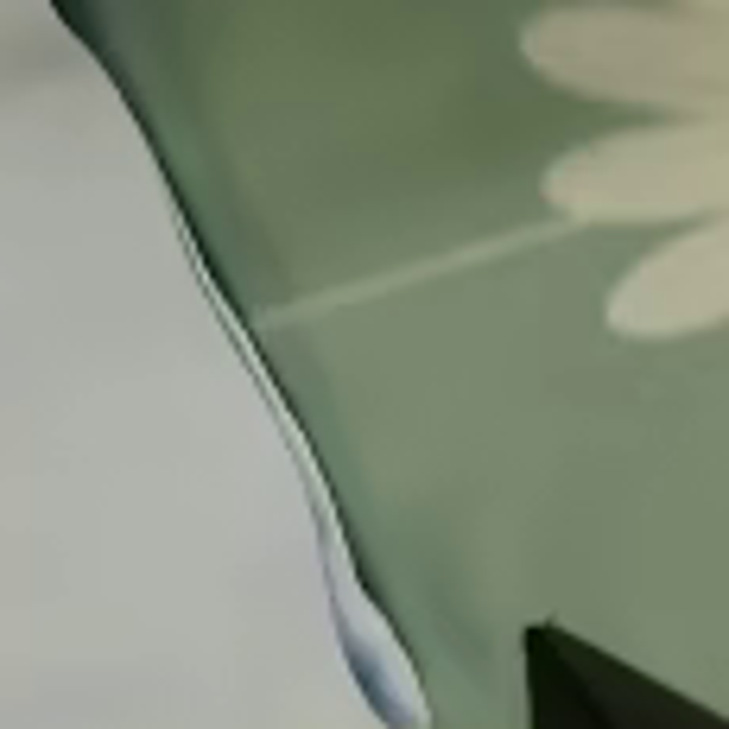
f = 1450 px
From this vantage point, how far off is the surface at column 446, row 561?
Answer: 24.4 cm
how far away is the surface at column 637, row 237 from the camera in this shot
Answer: 20.9 cm
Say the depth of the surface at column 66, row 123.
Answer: 24.1 cm
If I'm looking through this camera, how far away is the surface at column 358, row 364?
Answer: 23.6 cm
